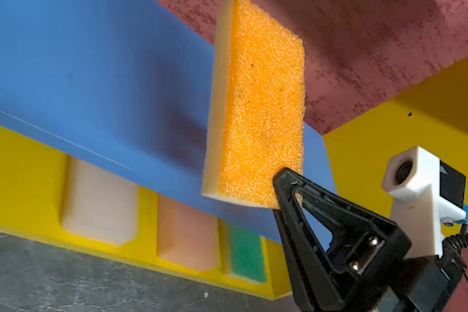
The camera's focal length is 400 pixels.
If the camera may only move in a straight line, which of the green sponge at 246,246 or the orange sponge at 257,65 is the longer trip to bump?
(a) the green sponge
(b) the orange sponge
a

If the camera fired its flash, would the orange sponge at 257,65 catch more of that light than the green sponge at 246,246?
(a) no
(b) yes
b

